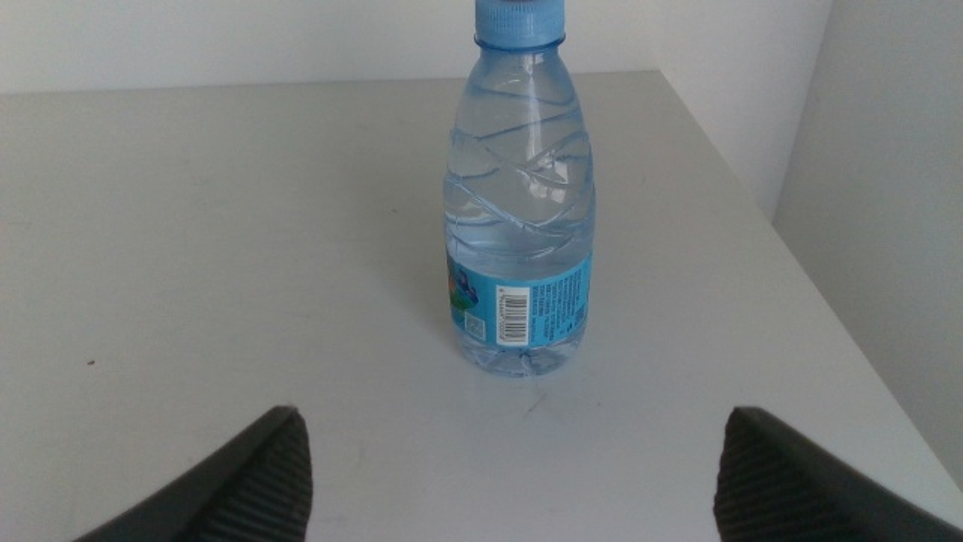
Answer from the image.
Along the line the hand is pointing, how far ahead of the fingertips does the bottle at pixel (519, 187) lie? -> Roughly 6.1 inches ahead of the tips.
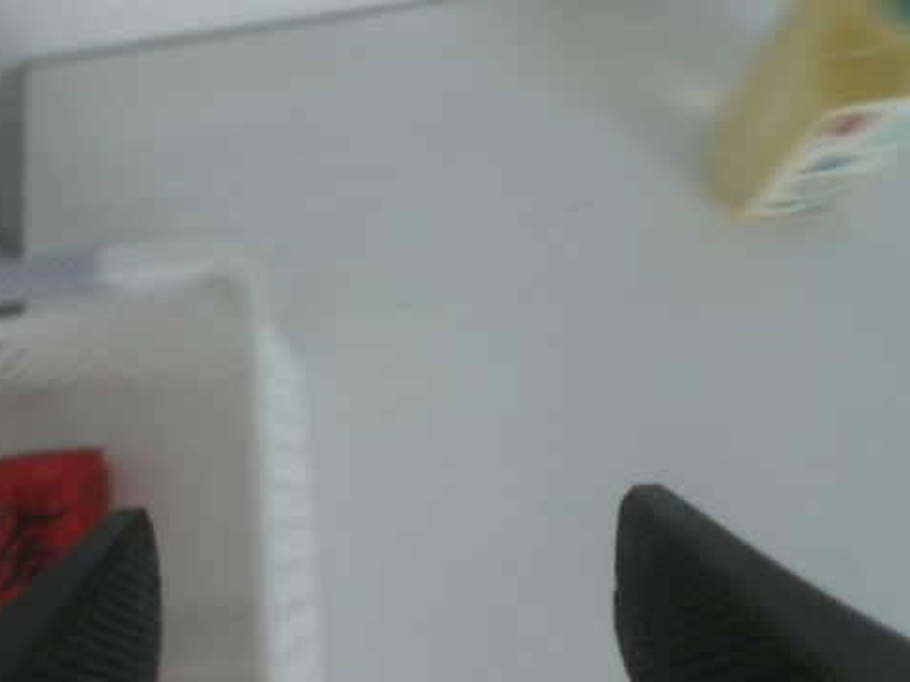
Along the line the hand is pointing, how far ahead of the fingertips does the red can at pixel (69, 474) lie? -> Roughly 9.9 inches ahead of the tips.
